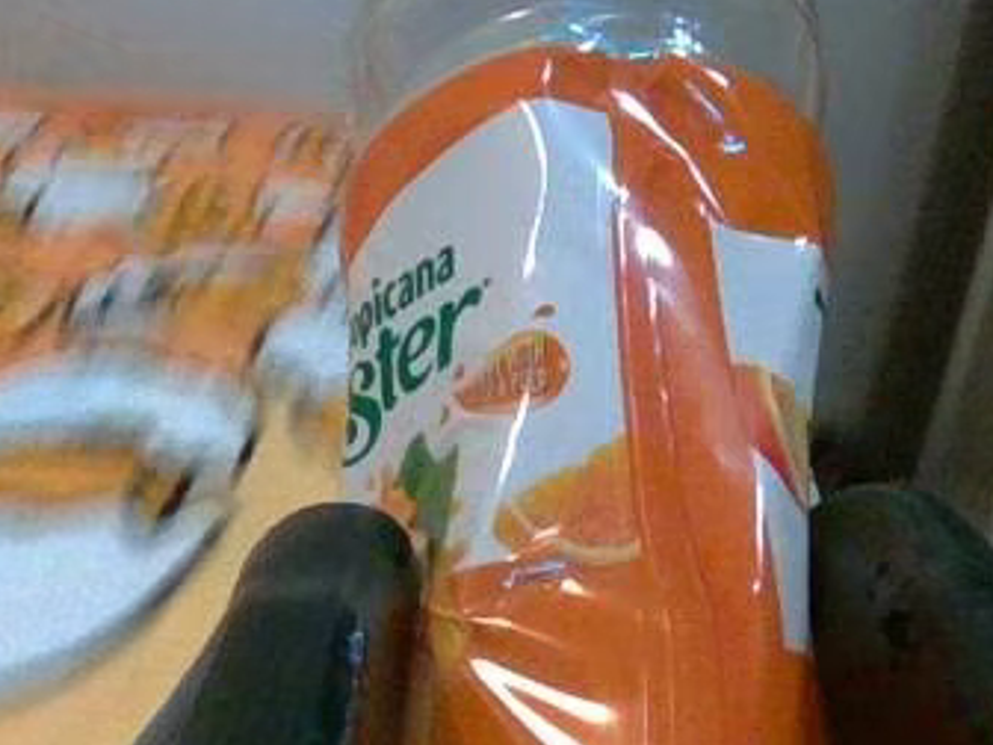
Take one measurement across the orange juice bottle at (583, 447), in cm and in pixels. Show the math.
Physical span ≈ 4.3 cm
Endpoints: (344, 458), (804, 438)
Apparent span = √((804 - 344)² + (458 - 438)²) = 460 px
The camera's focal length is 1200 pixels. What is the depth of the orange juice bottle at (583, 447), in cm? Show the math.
Distance from the camera = focal length × physical span / apparent span = 1200 × 4.3 / 460 = 11.2 cm
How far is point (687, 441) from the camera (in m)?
0.095
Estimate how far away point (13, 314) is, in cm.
62.2
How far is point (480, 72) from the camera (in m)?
0.118
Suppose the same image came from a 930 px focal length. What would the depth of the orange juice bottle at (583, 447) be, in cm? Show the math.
Distance from the camera = focal length × physical span / apparent span = 930 × 4.3 / 460 = 8.7 cm
